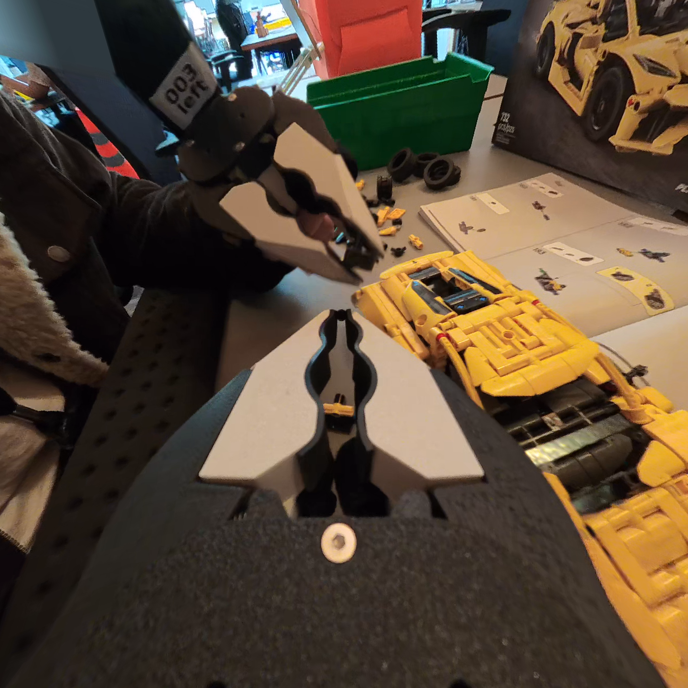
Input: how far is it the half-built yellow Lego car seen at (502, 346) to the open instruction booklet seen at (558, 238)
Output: Roughly 23.1 centimetres
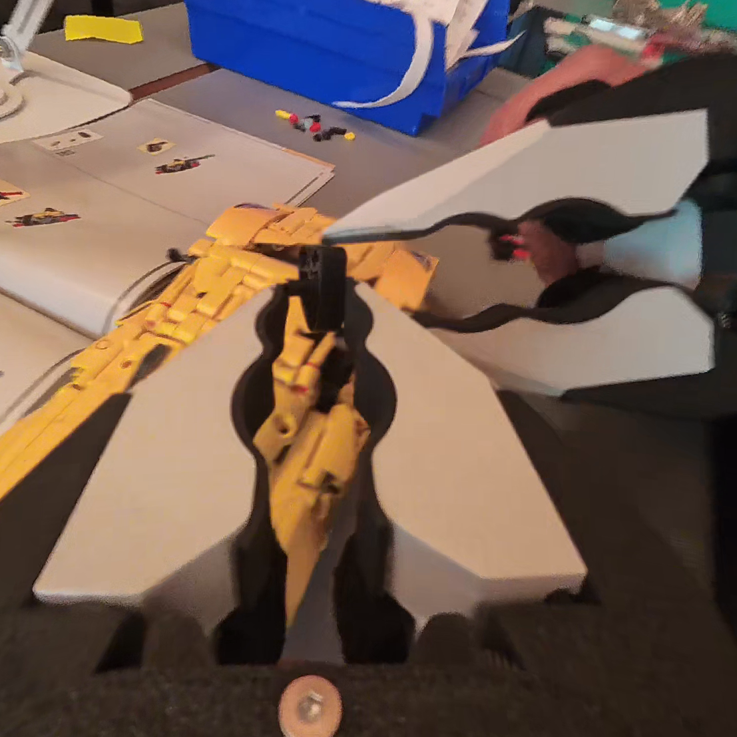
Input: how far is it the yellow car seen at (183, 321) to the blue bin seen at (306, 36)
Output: Roughly 39.8 centimetres
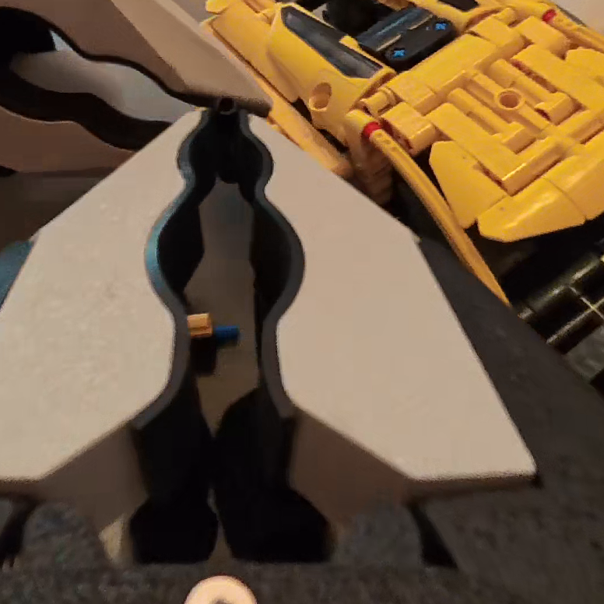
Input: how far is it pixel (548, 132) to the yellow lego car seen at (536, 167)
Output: Roughly 1.1 centimetres
